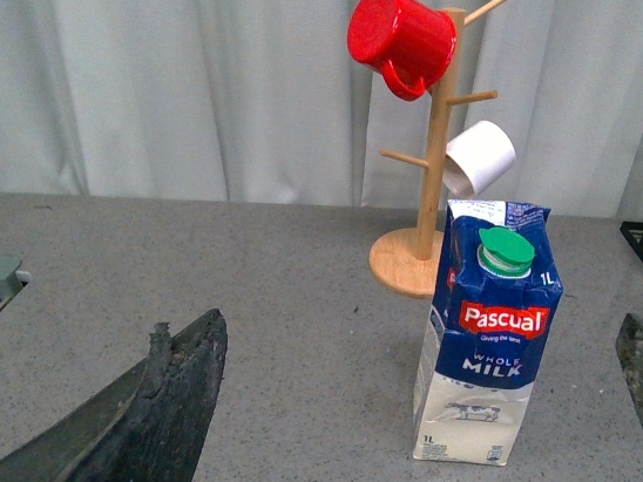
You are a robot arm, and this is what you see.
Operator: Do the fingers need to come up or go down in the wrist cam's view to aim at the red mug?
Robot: Up, as the camera sees it.
